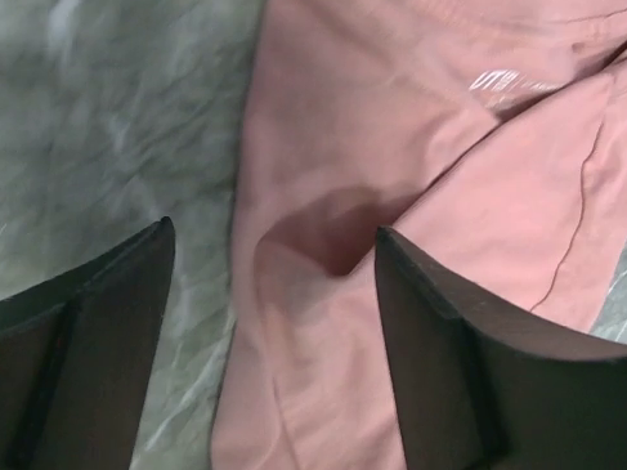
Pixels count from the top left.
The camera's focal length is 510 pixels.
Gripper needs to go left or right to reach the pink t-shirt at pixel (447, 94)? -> right
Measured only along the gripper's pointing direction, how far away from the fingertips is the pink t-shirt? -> approximately 0.06 m
